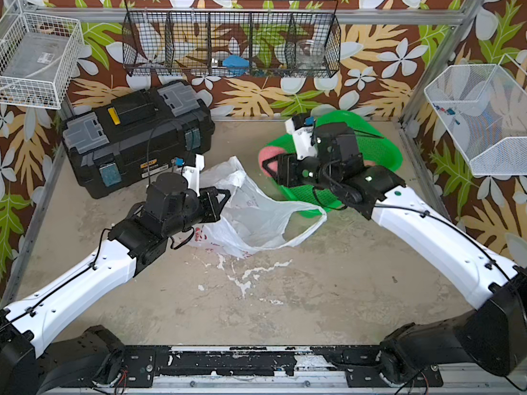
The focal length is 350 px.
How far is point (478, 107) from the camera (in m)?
0.906
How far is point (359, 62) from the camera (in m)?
1.092
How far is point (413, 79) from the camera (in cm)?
114.0
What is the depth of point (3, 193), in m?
0.888
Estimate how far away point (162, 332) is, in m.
0.809
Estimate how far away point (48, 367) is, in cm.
49.3
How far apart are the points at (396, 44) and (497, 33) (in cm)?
24.1
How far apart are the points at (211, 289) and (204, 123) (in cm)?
45.0
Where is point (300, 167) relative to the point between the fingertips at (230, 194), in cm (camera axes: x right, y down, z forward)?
13.7, -6.3, -8.4
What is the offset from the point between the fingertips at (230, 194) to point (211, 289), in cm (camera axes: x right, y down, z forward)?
-4.3, 24.7, 8.8
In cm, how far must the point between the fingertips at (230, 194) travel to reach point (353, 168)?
27.6
